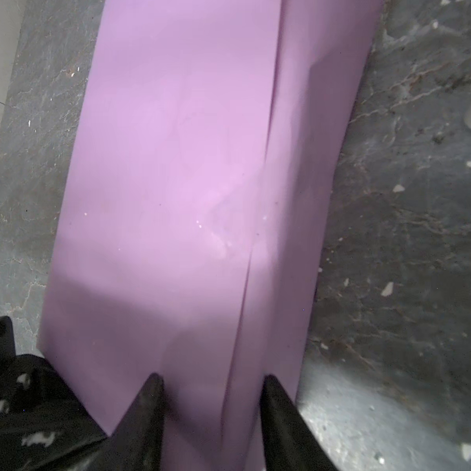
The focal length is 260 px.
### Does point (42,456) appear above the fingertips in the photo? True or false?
false

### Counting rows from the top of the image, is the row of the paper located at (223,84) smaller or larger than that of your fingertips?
smaller

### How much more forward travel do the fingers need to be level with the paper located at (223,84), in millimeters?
43

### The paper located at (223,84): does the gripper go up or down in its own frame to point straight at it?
up

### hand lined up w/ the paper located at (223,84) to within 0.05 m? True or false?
false

